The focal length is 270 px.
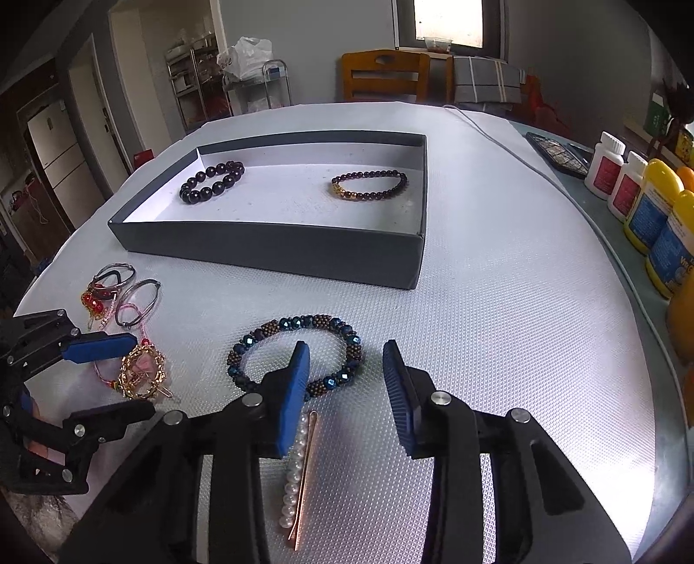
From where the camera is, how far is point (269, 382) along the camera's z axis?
0.088 meters

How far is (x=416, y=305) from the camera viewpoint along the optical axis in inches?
5.80

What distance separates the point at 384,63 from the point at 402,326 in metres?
1.258

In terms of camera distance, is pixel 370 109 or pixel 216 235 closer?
pixel 216 235

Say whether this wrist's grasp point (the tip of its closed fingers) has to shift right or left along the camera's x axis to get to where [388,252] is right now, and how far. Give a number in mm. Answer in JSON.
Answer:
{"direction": "right", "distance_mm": 22}

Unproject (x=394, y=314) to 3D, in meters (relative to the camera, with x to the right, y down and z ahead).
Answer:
(0.028, 0.016, 0.145)

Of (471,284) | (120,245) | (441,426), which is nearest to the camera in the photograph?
(441,426)

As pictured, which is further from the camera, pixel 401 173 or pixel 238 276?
pixel 401 173

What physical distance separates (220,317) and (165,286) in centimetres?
6.9

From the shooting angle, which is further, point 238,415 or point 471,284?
point 471,284

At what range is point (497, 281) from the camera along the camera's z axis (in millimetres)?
153

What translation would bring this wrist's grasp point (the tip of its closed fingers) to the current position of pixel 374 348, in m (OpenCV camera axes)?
(0.014, -0.004, 0.003)

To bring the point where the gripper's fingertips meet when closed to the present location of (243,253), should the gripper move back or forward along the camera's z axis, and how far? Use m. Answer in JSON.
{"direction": "forward", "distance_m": 0.036}

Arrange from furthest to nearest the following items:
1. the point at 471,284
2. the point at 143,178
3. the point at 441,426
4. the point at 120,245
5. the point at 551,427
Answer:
the point at 143,178 > the point at 120,245 > the point at 471,284 > the point at 551,427 > the point at 441,426

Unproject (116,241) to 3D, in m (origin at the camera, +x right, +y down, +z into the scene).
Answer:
(-0.283, -0.054, 0.238)

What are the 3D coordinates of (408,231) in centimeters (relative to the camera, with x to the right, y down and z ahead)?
(4.6, -3.9, 18.6)

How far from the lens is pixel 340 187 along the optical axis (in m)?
0.218

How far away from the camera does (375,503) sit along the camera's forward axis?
0.083 metres

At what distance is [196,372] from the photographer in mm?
129

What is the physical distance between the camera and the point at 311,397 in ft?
0.380

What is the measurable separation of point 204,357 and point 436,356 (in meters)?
0.127

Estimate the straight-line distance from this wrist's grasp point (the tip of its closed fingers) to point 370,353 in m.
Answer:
0.012

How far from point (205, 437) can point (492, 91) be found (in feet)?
4.068

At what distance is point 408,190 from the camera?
224 mm

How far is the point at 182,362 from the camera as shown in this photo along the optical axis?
0.133 meters

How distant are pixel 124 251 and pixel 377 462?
0.307 meters

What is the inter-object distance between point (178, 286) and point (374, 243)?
148mm
